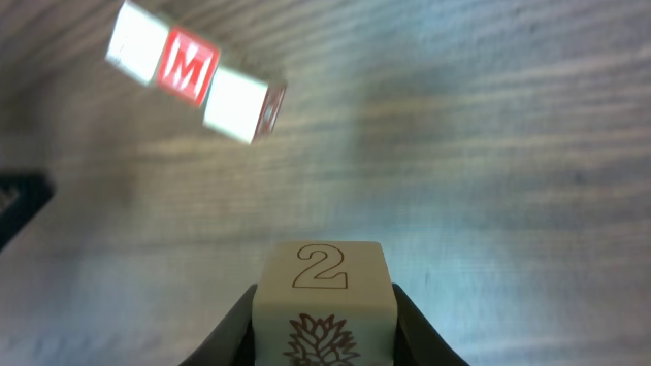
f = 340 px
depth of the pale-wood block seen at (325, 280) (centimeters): 7.8
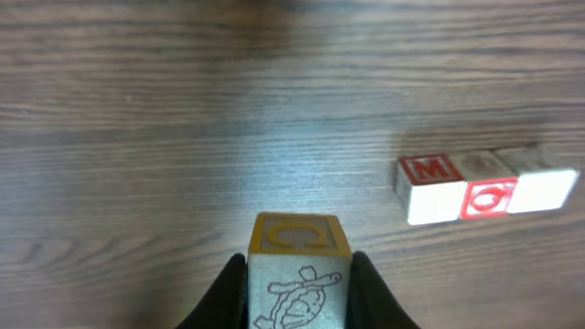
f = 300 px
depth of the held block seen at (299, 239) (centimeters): 9.0
